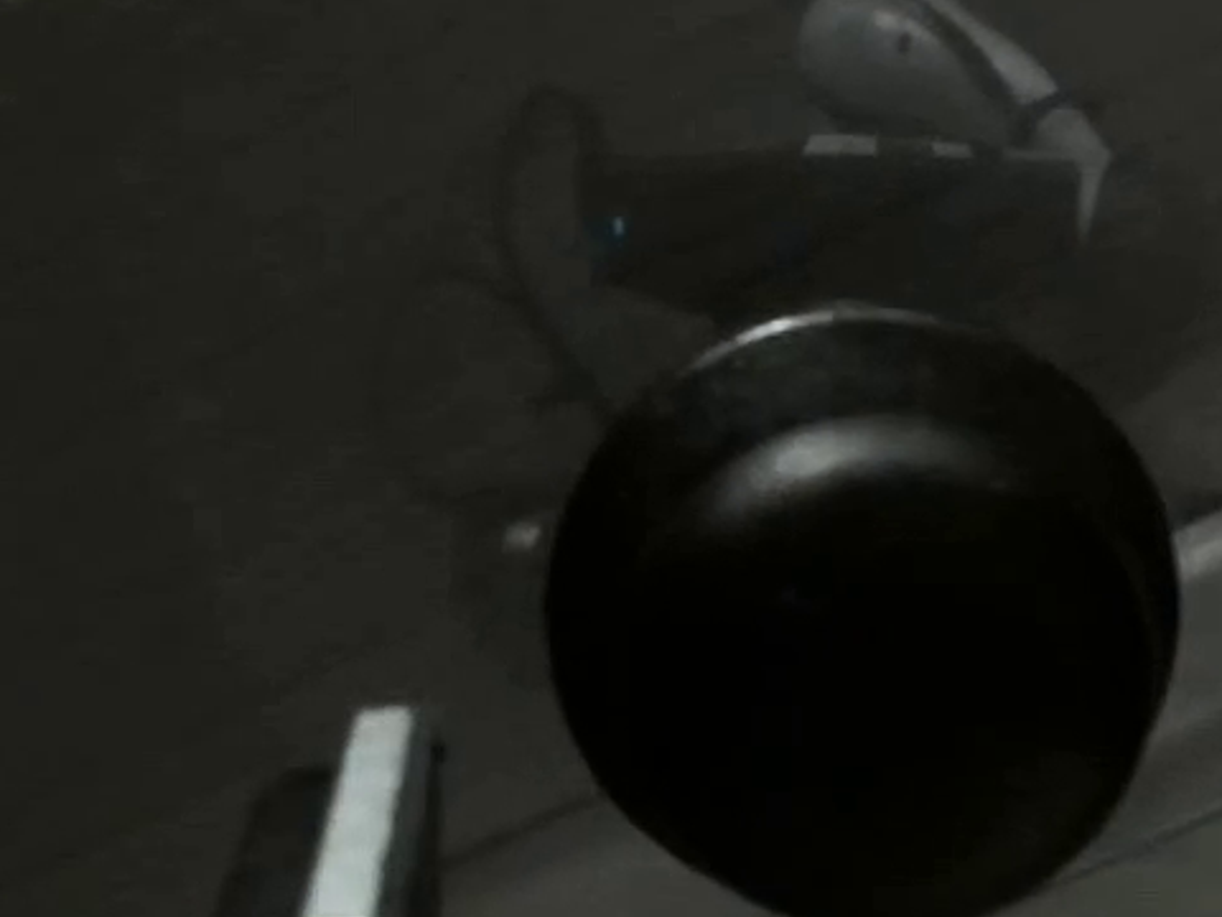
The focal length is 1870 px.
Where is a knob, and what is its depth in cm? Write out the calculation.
Position in the image: (856, 643)
Edge pixels: (726, 885), (1001, 334)
Span in pixels = sqrt((1001 - 726)^2 + (885 - 334)^2) = 616 px
Actual span ≈ 5.2 cm
Distance = focal length * actual span / span in pixels = 1870 * 5.2 / 616 = 15.8 cm
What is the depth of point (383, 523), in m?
0.23
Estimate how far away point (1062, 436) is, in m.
0.15
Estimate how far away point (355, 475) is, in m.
0.23
